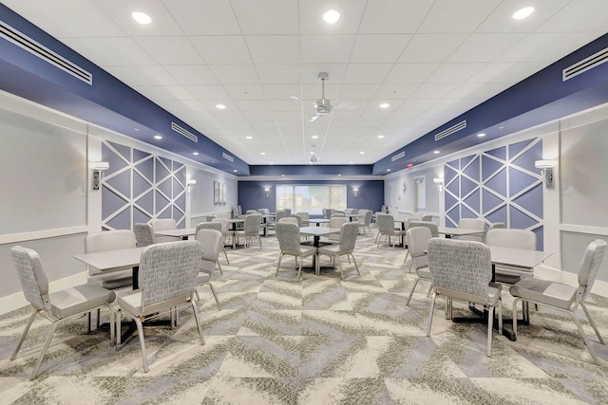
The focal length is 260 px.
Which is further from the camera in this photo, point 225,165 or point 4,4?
point 225,165

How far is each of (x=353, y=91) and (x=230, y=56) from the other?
1859mm

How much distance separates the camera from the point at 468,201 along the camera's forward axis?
6570mm

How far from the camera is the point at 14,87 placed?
273 cm

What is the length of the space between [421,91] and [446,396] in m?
3.79

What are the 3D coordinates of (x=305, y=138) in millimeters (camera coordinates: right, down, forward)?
(38, -1680, 6992)

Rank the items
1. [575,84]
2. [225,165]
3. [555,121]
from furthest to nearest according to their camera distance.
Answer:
1. [225,165]
2. [555,121]
3. [575,84]

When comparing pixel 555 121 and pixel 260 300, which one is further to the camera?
pixel 555 121

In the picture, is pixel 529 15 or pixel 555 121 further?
pixel 555 121

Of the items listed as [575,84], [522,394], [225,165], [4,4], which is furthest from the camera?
[225,165]

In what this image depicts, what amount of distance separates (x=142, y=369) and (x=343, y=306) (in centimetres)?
210

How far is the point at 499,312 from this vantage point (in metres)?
2.47

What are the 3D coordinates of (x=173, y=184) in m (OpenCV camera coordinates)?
(-3.57, -0.49, 7.25)

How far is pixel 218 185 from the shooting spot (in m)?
10.4

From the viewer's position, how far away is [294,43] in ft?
9.00

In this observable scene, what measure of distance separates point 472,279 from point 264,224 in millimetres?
7524

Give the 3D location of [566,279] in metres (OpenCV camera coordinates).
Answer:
(4.05, 1.19, 4.09)

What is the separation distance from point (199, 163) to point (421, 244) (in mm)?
7332

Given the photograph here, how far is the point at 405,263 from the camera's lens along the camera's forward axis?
539 cm

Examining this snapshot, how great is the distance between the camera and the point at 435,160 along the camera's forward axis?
8055mm

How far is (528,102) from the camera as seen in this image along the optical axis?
350cm

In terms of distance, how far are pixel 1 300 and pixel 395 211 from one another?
1137cm

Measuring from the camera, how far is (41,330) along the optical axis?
2.68m
